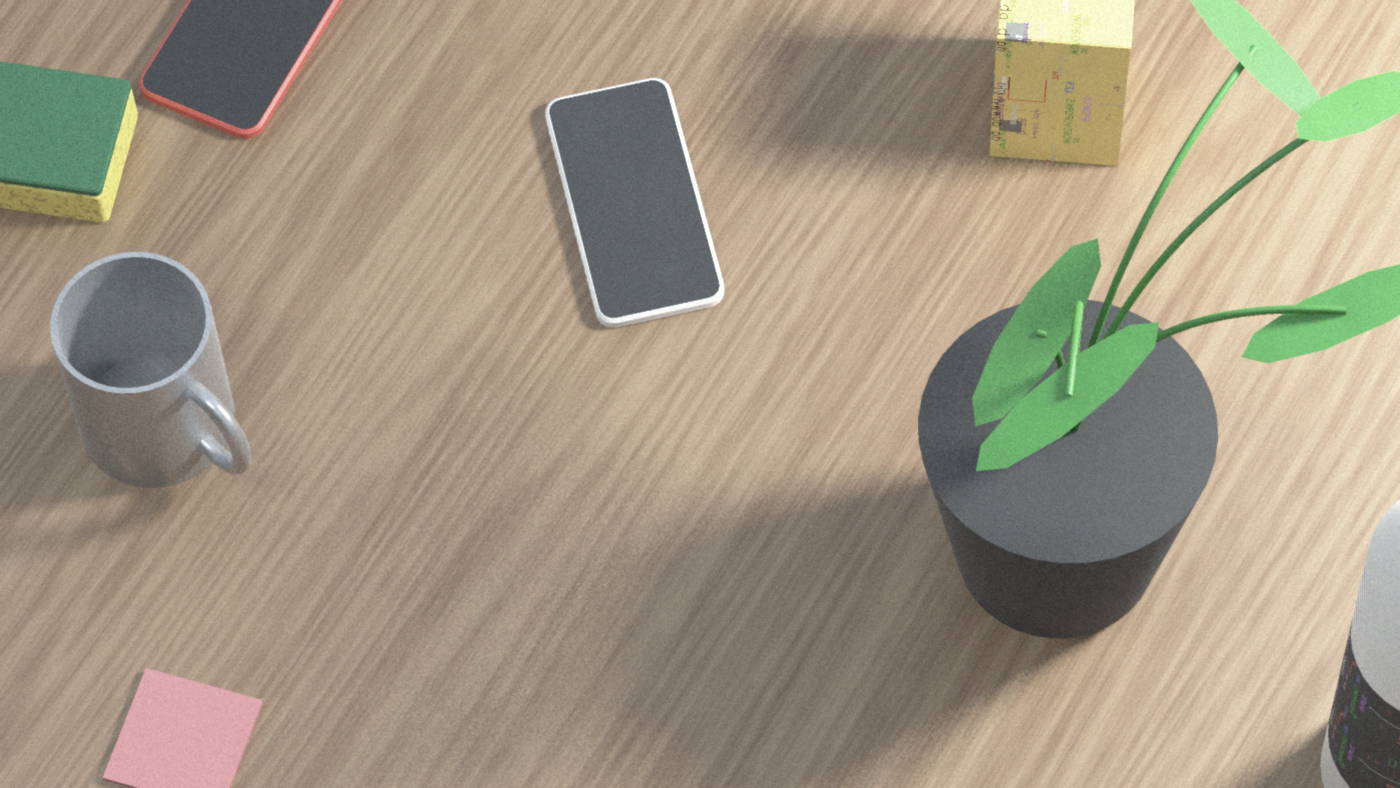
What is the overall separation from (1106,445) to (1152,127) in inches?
11.72

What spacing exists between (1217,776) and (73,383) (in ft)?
2.004

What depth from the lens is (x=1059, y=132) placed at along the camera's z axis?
2.510m

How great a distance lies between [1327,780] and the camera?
2.349 m

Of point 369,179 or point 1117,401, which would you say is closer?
point 1117,401

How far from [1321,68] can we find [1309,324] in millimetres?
408

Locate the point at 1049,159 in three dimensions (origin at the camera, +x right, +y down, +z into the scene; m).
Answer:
(0.189, -0.127, 2.535)

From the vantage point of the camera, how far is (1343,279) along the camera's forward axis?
2.498 metres

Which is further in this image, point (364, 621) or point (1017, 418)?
point (364, 621)

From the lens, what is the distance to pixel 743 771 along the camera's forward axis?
7.784 feet

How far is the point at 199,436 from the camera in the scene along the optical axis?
2.430 metres

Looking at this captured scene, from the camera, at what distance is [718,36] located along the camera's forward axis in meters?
2.580

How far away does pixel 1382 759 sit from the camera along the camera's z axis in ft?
7.428

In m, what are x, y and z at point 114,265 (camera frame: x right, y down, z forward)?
(-0.300, -0.066, 2.406)

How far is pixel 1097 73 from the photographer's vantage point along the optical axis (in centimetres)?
245.4

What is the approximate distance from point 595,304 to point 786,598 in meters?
0.198
